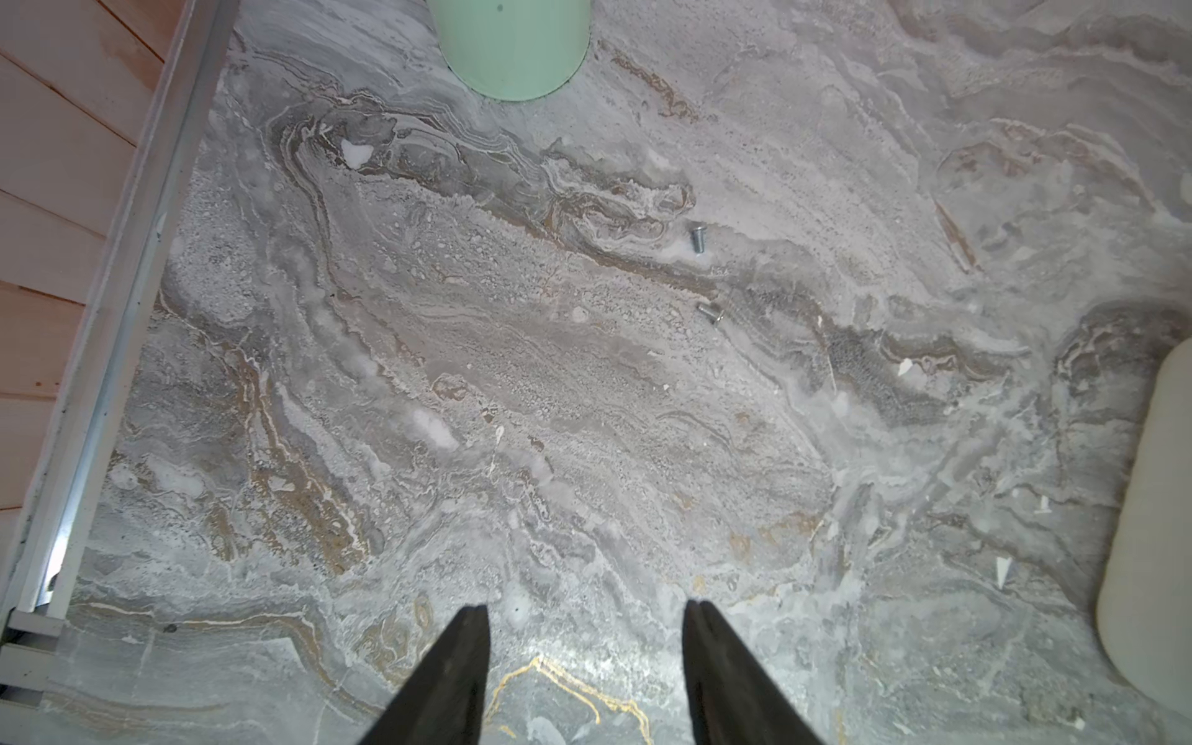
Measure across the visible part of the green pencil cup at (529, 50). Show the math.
Real size ≈ 9.2 cm
Opposite edges: (441, 50), (586, 50)
Size in the image = 586 - 441 = 145 px
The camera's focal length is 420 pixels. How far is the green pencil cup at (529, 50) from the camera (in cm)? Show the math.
Distance = focal length × real size / size in the image = 420 × 9.2 / 145 = 26.6 cm
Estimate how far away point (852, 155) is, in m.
0.285
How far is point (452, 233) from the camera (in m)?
0.272
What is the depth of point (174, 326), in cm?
26.0
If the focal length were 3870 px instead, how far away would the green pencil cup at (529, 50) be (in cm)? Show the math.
Distance = focal length × real size / size in the image = 3870 × 9.2 / 145 = 245.5 cm
